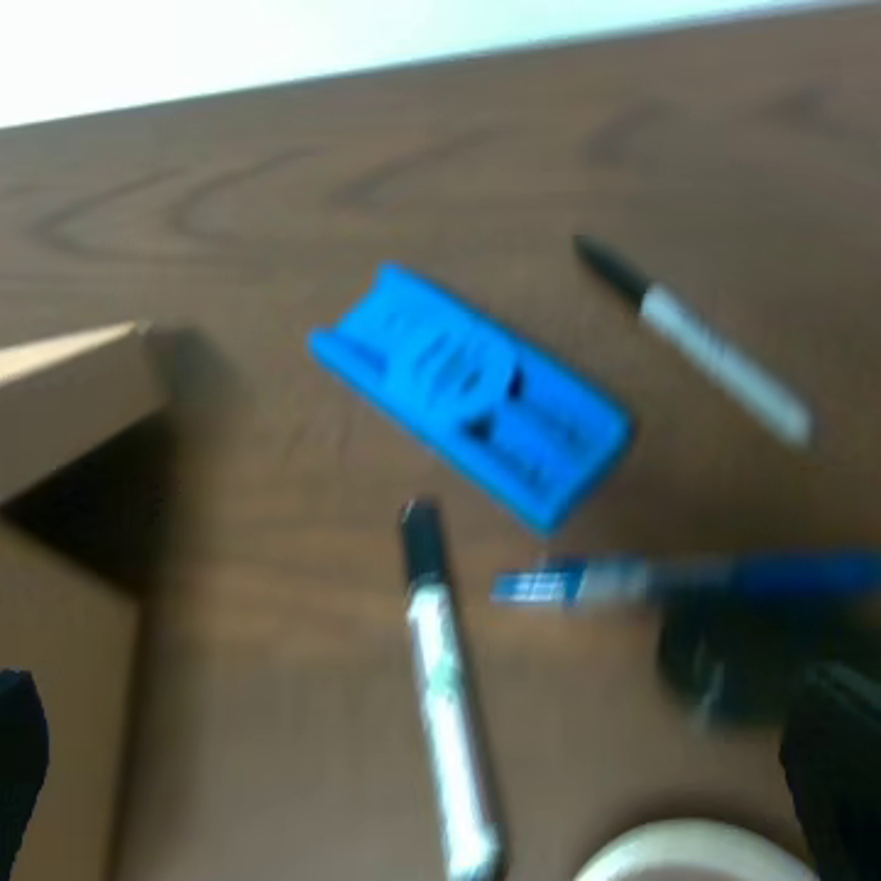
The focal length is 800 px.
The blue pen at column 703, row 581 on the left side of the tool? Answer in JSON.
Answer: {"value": false}
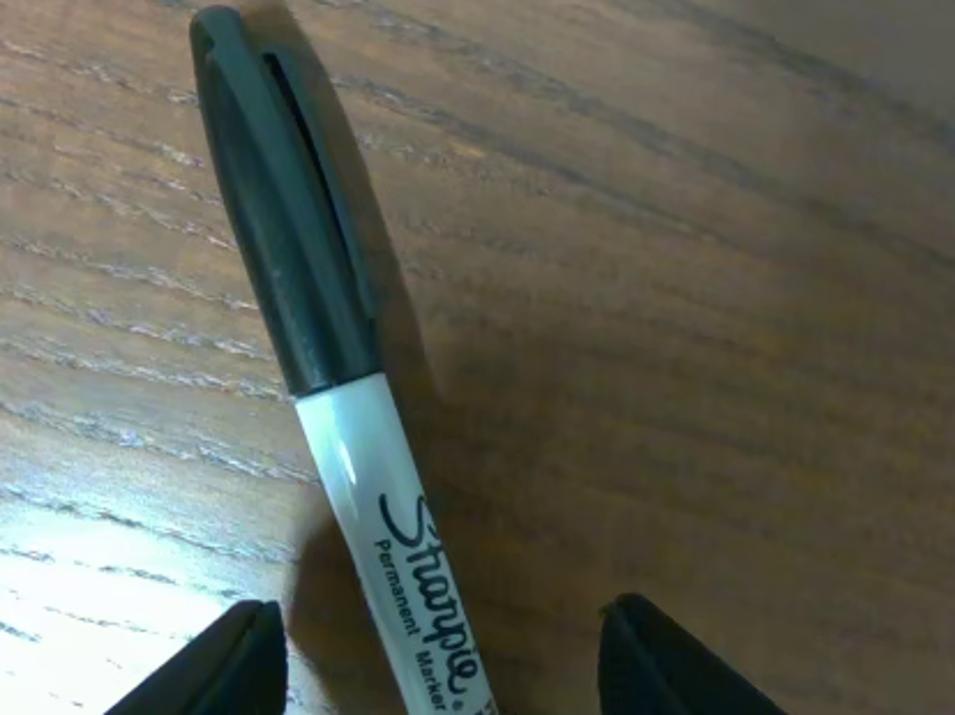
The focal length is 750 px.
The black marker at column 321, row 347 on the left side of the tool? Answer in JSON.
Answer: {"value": true}
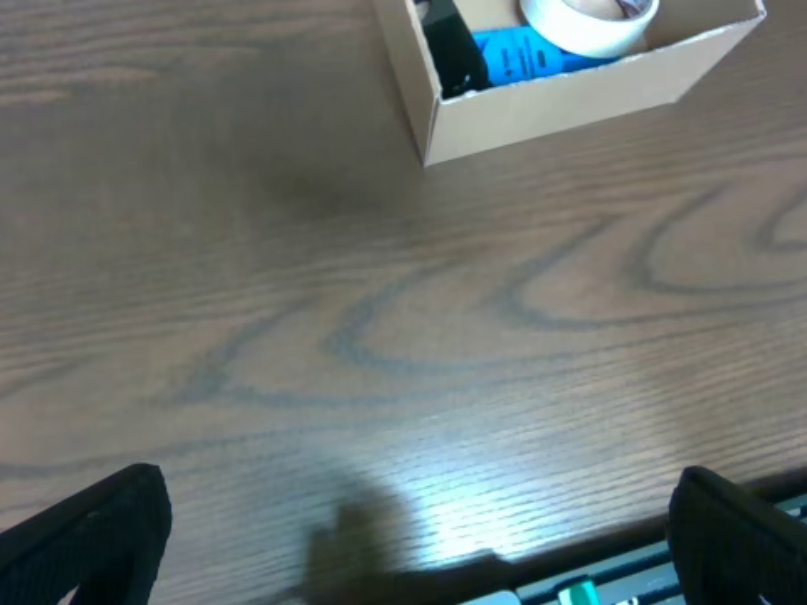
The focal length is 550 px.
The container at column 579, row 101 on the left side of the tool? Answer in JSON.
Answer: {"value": false}
